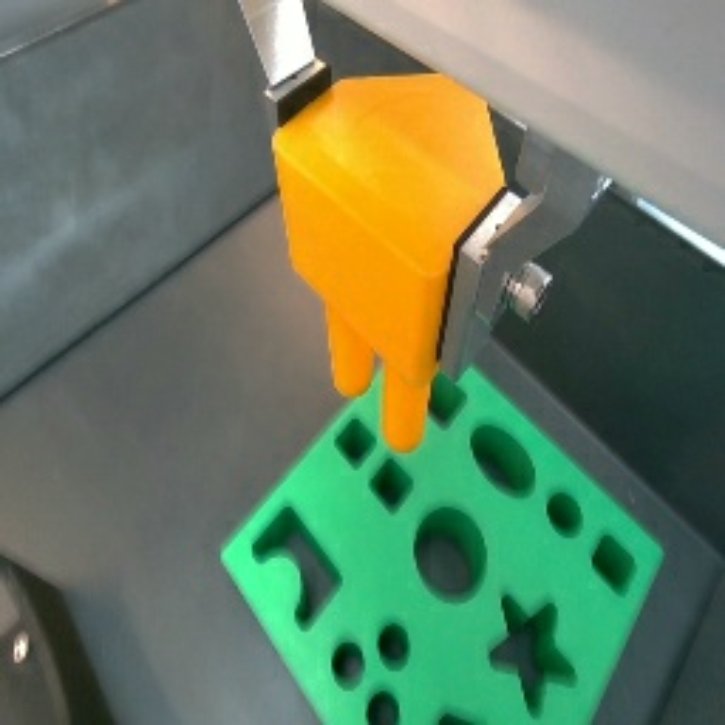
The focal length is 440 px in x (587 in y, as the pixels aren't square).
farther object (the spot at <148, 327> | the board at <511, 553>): spot at <148, 327>
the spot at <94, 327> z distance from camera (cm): 47
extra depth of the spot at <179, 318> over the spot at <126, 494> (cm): 8
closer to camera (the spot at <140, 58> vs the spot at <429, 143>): spot at <429, 143>
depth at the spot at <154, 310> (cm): 48
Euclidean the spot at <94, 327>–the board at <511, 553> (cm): 44
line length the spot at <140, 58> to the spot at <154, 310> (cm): 19
